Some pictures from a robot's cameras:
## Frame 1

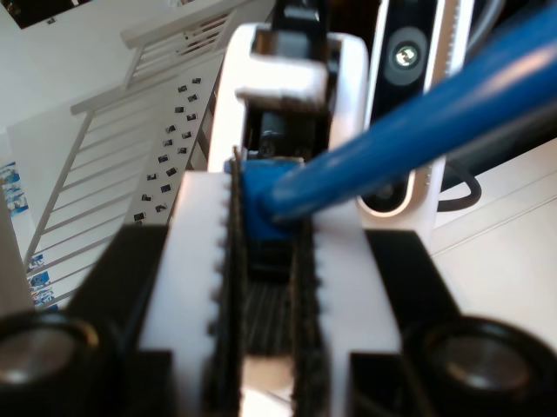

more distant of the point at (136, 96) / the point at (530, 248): the point at (136, 96)
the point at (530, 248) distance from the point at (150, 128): 1.88m
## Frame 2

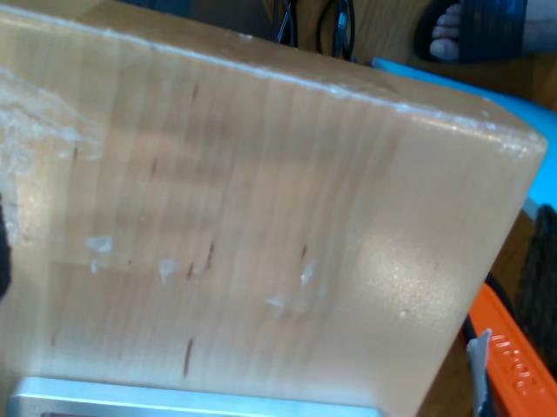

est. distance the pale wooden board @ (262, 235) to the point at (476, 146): 0.07m
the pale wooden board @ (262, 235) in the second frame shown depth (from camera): 0.16m
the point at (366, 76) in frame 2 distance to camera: 0.16m
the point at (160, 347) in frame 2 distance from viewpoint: 0.17m
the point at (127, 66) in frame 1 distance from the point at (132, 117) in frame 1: 0.26m
